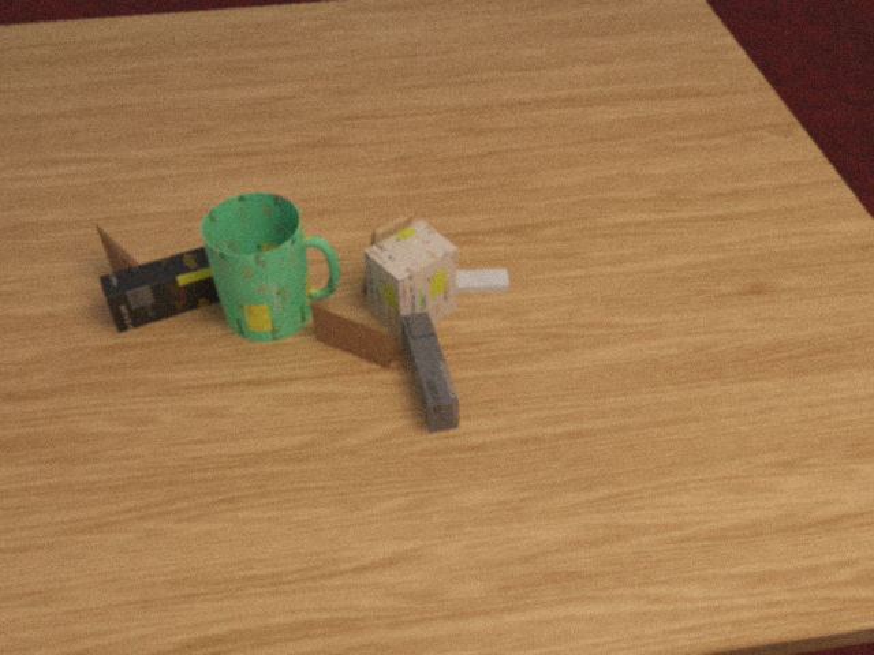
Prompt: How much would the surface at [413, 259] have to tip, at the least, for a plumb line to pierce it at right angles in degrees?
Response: 0°

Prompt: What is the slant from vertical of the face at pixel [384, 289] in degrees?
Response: 0°

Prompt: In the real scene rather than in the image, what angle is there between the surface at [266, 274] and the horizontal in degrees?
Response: 89°

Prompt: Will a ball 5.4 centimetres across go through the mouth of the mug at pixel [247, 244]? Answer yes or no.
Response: yes

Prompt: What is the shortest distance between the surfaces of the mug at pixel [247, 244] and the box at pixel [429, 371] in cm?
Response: 7.2 centimetres

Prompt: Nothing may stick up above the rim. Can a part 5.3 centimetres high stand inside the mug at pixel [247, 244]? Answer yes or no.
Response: yes

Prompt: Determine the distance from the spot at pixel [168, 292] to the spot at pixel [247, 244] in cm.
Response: 8.8 centimetres

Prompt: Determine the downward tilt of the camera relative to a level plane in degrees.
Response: 46°

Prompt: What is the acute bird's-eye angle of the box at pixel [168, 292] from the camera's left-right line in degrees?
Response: 25°

